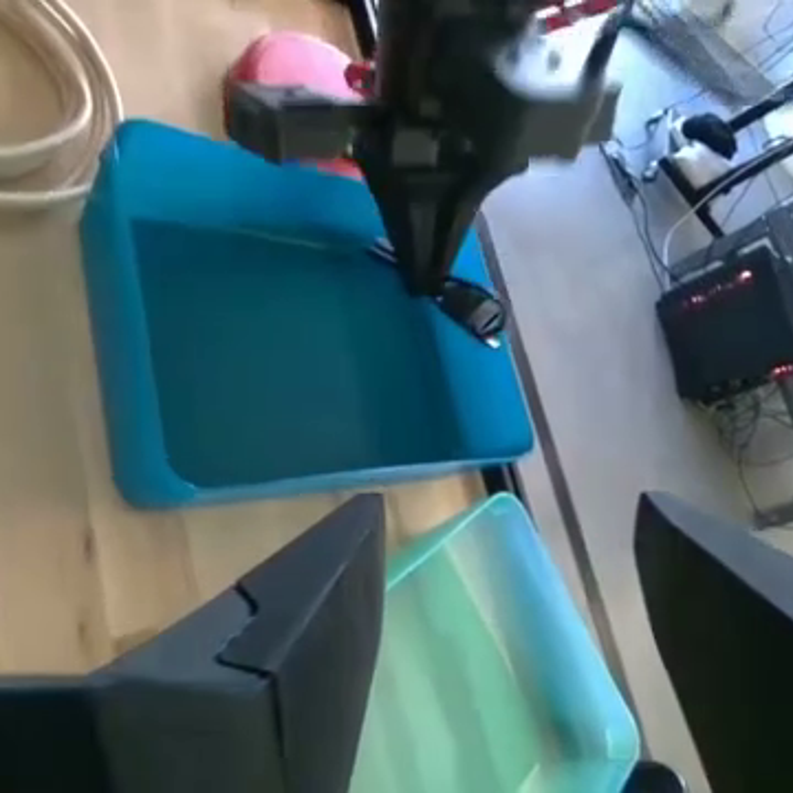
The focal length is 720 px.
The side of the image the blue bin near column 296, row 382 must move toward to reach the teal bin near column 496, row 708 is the right.
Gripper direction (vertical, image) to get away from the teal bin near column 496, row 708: up.
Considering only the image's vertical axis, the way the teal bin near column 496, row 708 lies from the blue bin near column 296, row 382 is down.
